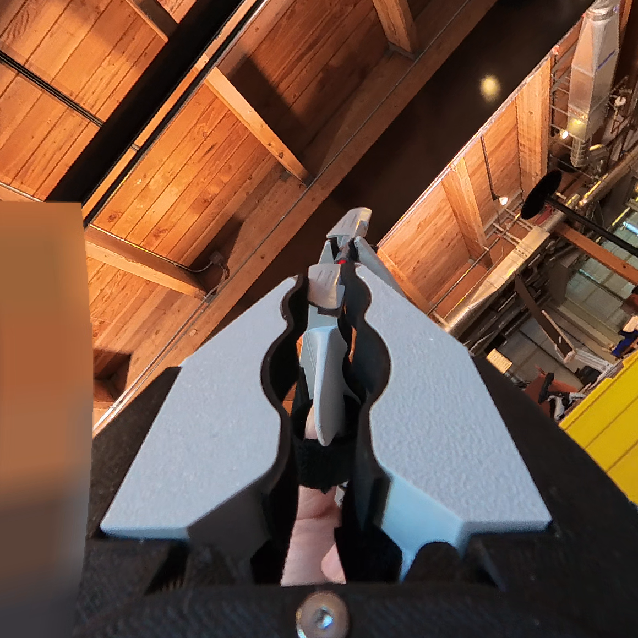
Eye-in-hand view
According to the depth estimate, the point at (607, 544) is 6.1 cm from the camera.
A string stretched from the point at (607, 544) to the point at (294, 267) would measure 343.0 cm.
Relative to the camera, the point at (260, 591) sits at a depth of 5.4 cm.
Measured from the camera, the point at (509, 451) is 7.4 cm away.
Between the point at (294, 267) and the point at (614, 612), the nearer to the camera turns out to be the point at (614, 612).
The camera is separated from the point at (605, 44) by 391.5 cm.
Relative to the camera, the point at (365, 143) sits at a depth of 337.7 cm.
